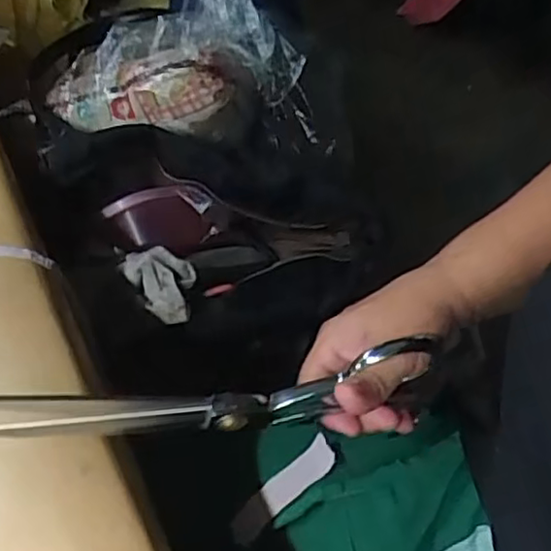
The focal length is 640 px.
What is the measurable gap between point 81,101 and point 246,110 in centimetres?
15.3

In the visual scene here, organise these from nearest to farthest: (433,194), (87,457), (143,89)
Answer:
(87,457) < (143,89) < (433,194)

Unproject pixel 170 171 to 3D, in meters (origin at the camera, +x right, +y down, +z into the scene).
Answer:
(-0.099, -0.099, 0.601)

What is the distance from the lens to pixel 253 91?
23.53 inches

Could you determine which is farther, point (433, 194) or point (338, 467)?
point (433, 194)

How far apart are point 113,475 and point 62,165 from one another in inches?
12.59

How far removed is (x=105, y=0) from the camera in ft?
3.138

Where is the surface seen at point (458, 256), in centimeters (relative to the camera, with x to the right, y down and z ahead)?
(10.1, -1.1, 35.7)

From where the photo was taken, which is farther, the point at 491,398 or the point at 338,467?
the point at 338,467

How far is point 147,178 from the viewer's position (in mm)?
605

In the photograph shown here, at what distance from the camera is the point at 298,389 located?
1.109ft

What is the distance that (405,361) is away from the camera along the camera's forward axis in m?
0.323

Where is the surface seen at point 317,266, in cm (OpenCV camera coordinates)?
(3.9, -0.9, 60.3)

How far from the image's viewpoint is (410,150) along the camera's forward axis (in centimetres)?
195.7

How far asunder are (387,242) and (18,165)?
0.335m

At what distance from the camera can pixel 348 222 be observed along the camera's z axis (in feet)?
2.063

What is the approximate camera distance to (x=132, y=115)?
1.909ft

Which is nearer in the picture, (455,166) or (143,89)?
(143,89)

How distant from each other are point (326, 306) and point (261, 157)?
0.496 ft

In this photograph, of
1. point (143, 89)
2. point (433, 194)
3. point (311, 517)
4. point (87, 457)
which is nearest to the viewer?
point (87, 457)

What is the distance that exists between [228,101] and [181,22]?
7.9 centimetres

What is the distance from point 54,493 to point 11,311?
0.125 m

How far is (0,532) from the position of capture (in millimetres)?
316
